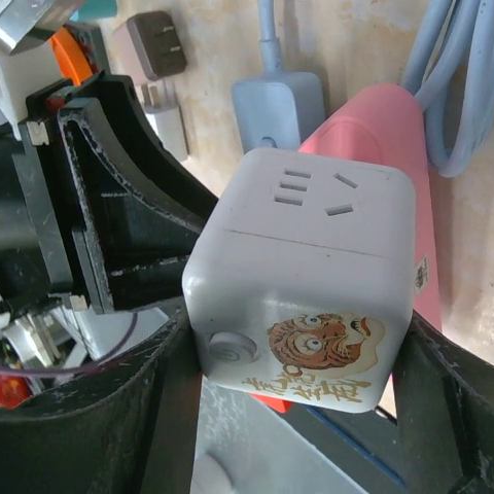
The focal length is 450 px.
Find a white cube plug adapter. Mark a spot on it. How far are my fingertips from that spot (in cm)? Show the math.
Where the fingertips would meet: at (303, 311), depth ≈ 14.9 cm
White cube plug adapter: at (297, 280), depth ≈ 10.4 cm
Forward = object depth - fingertip depth = 10.4 - 14.9 = -4.5 cm
Right of the fingertips ≈ 0.0 cm
Down from the fingertips ≈ -1.3 cm
Distance = √(forward² + right² + down²) = √((-4.5)² + 0.0² + (-1.3)²) = 4.7 cm
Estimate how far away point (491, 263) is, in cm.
22.1
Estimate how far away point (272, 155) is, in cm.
13.2
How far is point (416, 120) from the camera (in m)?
0.17
